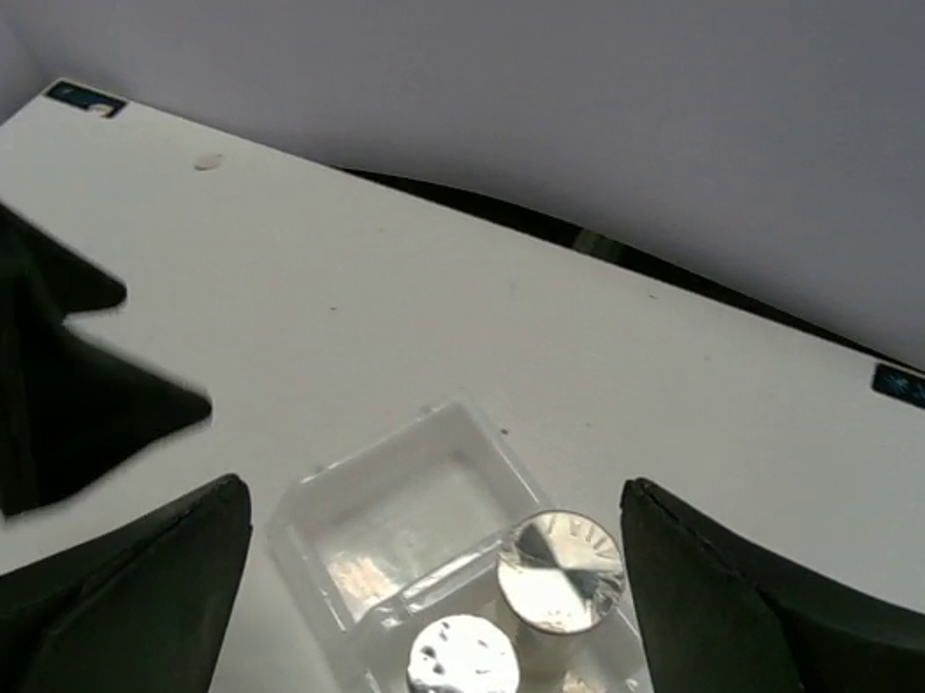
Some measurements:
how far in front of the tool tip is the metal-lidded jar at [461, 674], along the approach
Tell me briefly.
The metal-lidded jar at [461, 674]: 36 mm.

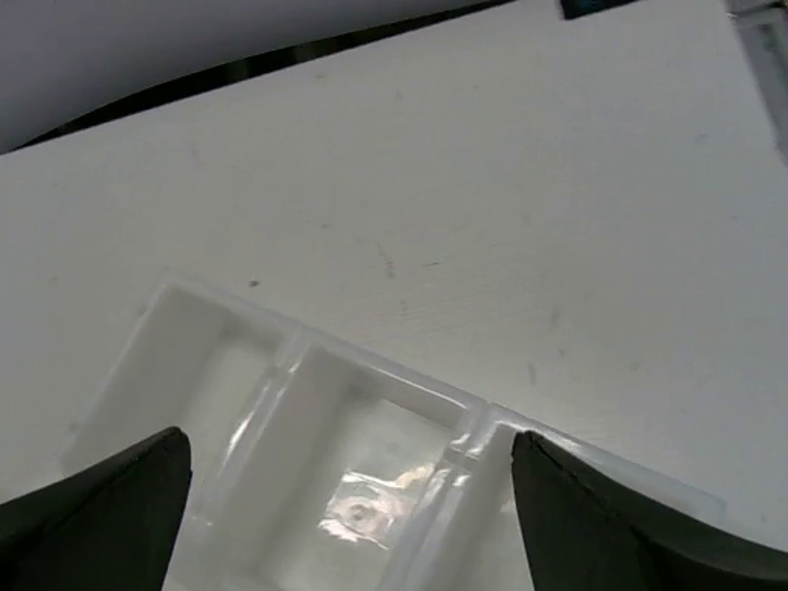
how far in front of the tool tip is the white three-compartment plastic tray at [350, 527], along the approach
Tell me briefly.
The white three-compartment plastic tray at [350, 527]: 91 mm.

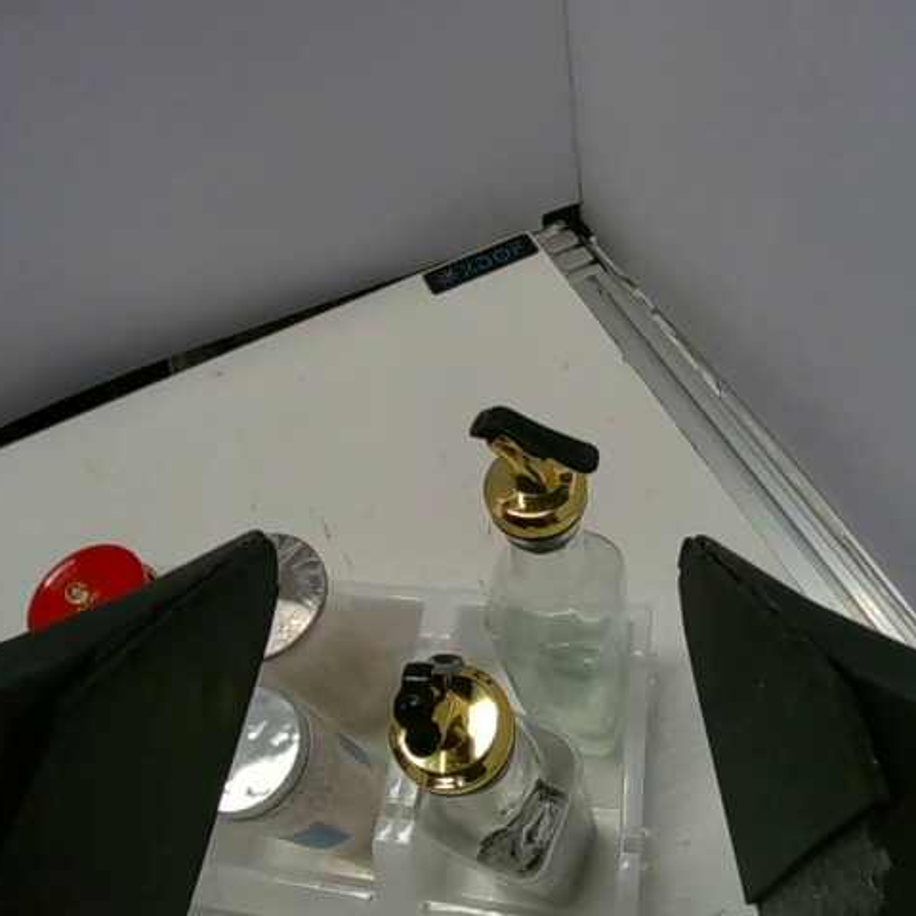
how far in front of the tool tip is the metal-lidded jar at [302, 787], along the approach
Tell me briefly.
The metal-lidded jar at [302, 787]: 18 mm.

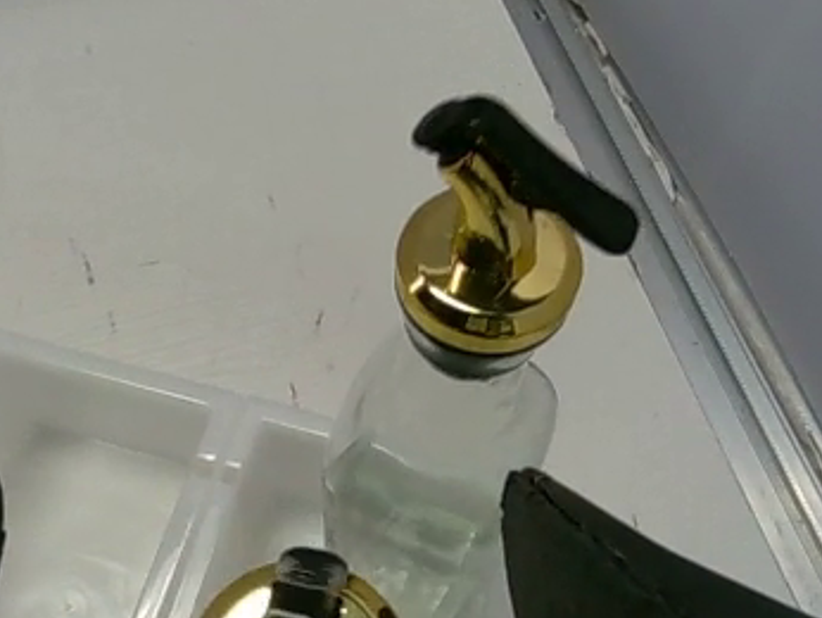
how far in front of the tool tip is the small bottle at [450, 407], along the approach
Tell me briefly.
The small bottle at [450, 407]: 42 mm.

